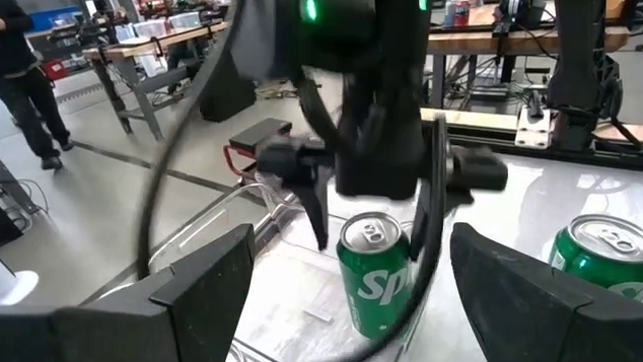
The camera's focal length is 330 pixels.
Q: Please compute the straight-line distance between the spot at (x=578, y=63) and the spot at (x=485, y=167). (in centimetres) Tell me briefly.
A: Going straight from the spot at (x=578, y=63) to the spot at (x=485, y=167) covers 37.6 cm.
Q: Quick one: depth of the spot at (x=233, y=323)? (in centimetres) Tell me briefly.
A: Looking through the camera, the spot at (x=233, y=323) is about 8.9 cm away.
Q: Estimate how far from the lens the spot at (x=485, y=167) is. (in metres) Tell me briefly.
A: The spot at (x=485, y=167) is at a depth of 0.221 m.
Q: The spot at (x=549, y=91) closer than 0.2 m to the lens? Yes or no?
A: no
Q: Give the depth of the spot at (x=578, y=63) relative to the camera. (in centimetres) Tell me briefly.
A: From the lens, the spot at (x=578, y=63) is about 45.5 cm away.
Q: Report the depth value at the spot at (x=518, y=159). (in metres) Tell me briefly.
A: The estimated depth of the spot at (x=518, y=159) from the camera is 0.569 m.
